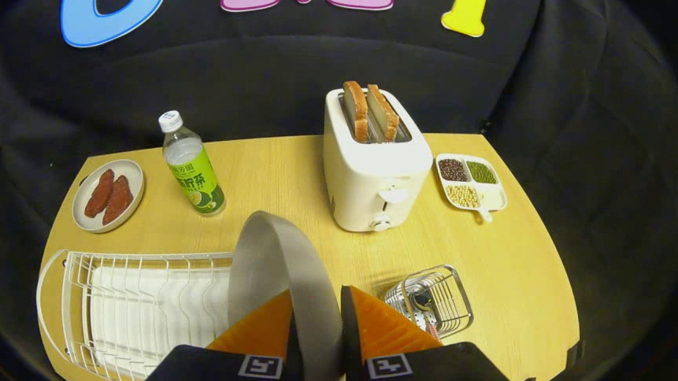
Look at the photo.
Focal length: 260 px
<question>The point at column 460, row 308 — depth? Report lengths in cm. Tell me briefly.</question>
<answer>The range from the camera to the point at column 460, row 308 is 32.3 cm.</answer>
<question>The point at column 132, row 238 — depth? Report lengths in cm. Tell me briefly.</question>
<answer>The range from the camera to the point at column 132, row 238 is 33.9 cm.</answer>
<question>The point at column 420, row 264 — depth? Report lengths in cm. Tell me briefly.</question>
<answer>The range from the camera to the point at column 420, row 264 is 37.5 cm.</answer>
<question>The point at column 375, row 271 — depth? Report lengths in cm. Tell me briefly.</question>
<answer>The range from the camera to the point at column 375, row 271 is 36.1 cm.</answer>
